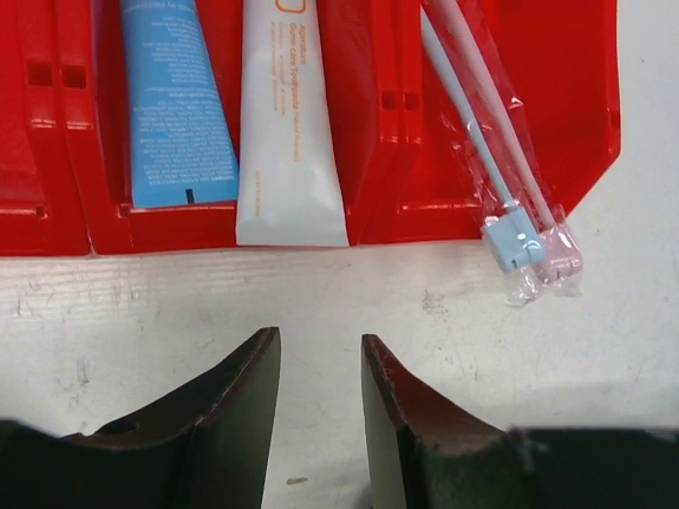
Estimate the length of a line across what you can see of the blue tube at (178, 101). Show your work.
Actual size: about 3.5 cm
Edges: (130, 104), (218, 99)
Apparent size = sqrt((218 - 130)^2 + (104 - 99)^2) = 88 px
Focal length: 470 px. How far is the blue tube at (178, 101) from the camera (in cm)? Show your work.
Depth = focal length * actual size / apparent size = 470 * 3.5 / 88 = 18.7 cm
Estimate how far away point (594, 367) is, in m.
0.33
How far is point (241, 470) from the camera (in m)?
0.09
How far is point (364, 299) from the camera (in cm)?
27.0
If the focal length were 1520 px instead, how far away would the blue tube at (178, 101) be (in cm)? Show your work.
Depth = focal length * actual size / apparent size = 1520 * 3.5 / 88 = 60.5 cm
